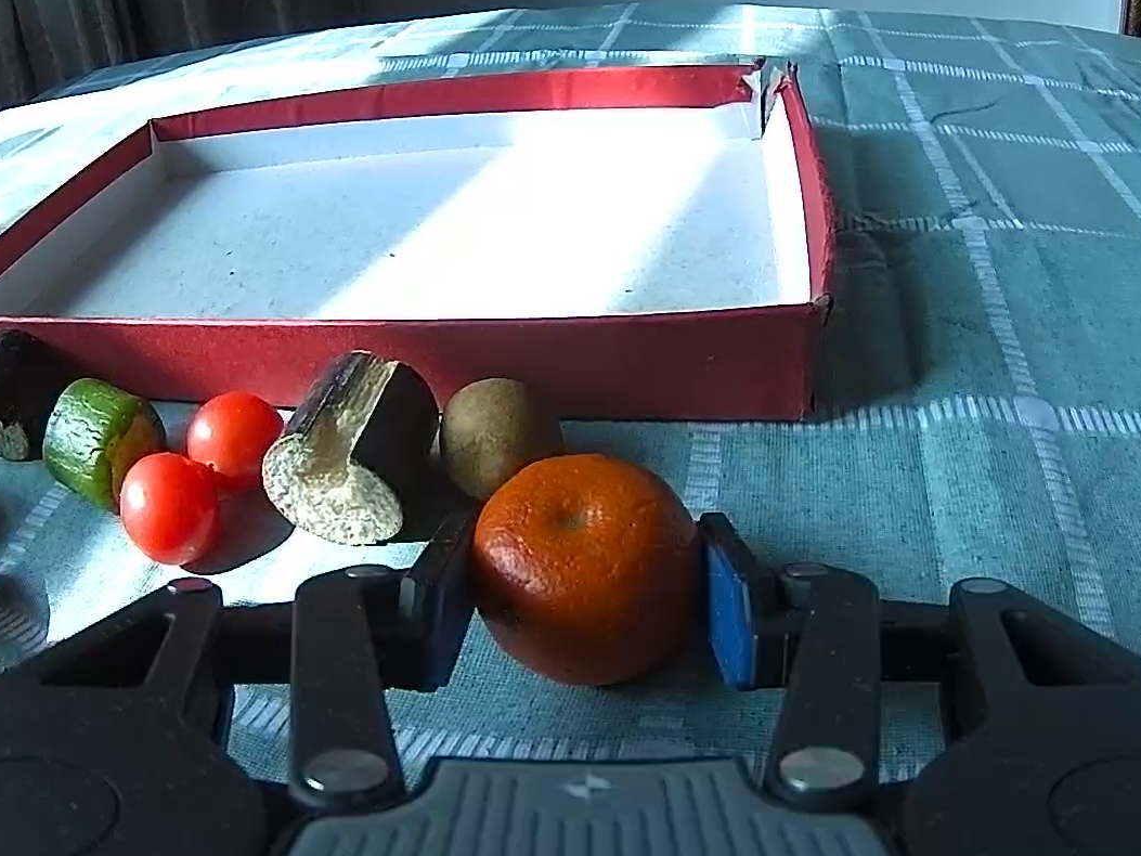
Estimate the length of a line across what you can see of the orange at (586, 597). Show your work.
Real span ≈ 3.8 cm
Opposite edges: (586, 454), (586, 685)
Span in pixels = 685 − 454 = 231 px
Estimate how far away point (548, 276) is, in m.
0.27
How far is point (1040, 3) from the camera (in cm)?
85.1
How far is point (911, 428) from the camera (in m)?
0.19
